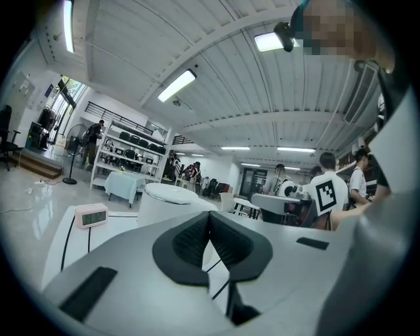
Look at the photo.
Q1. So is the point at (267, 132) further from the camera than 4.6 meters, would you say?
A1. no

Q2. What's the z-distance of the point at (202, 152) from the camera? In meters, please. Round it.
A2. 5.4 meters

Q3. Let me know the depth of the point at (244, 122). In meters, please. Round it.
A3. 2.5 meters

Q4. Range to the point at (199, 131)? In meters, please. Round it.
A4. 4.1 meters

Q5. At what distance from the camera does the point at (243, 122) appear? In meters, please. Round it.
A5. 2.5 meters

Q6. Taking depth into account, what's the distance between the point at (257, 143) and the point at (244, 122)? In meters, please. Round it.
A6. 1.8 meters

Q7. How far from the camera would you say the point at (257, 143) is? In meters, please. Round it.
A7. 3.9 meters

